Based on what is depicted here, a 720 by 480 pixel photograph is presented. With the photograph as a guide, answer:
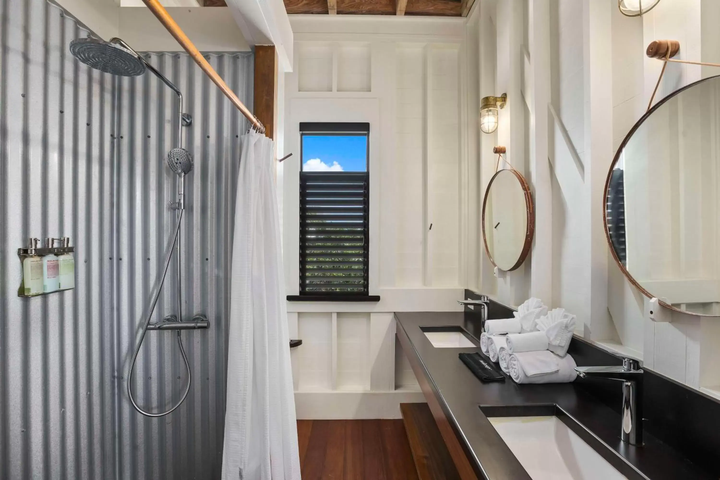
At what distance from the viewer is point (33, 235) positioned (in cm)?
139

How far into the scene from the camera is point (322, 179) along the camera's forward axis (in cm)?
280

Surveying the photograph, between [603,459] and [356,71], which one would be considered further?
[356,71]

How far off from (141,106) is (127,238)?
2.17ft

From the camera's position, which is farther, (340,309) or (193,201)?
(340,309)

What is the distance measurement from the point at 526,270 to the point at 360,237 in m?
1.23

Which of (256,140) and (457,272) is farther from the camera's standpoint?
(457,272)

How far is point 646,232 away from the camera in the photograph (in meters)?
1.12

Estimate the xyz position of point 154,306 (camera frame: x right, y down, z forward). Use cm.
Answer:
(-100, 32, 176)

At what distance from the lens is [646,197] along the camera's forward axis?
1.12m

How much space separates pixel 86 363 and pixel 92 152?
962 millimetres

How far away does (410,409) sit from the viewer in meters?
2.54

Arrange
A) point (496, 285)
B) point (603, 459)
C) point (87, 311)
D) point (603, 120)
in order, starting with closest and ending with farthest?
point (603, 459), point (603, 120), point (87, 311), point (496, 285)

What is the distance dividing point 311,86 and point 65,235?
1975mm

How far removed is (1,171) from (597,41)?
225 cm

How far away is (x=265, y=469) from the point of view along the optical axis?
1527mm

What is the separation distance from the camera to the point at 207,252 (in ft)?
6.06

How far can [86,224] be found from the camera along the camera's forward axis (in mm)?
1655

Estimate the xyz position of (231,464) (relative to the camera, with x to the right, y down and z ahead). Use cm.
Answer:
(-51, 88, 143)

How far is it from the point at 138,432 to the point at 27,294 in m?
0.92

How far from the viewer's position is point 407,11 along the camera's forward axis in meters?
2.79

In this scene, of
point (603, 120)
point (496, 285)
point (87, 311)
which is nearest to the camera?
point (603, 120)

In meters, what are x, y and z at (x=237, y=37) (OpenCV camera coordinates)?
(-0.63, -1.04, 1.85)
